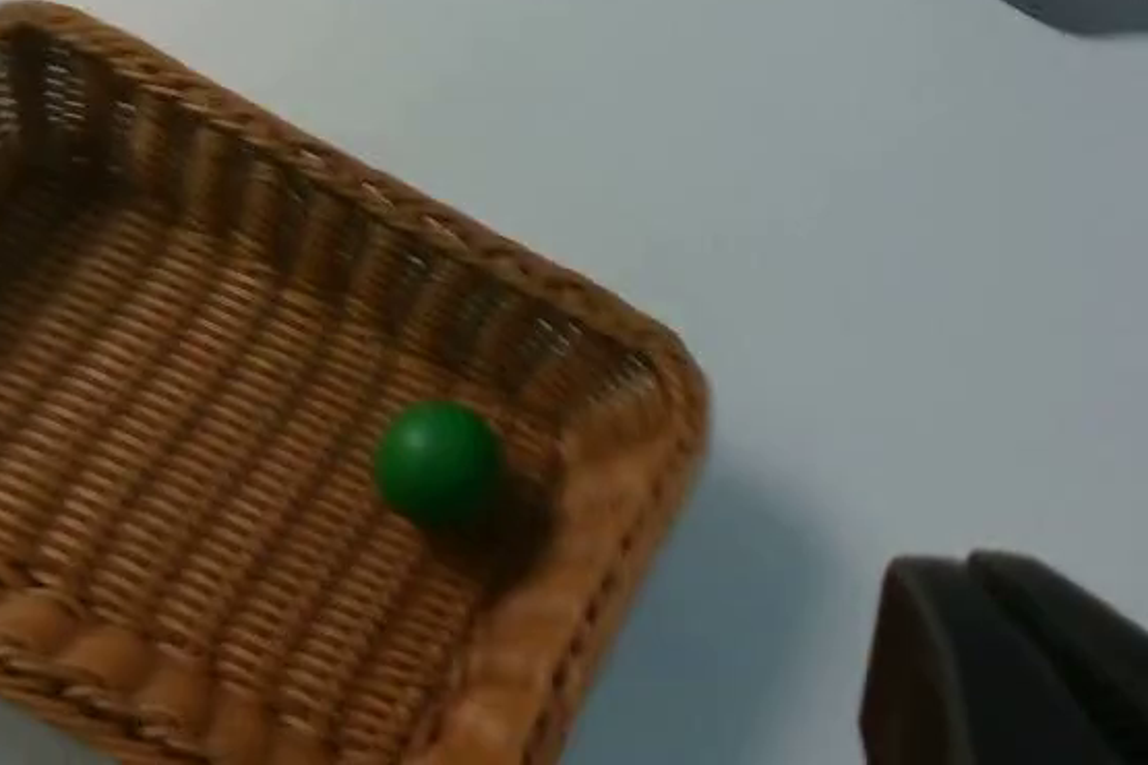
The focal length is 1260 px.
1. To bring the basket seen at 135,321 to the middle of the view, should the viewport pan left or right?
left
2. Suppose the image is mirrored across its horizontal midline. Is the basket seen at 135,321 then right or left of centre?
left
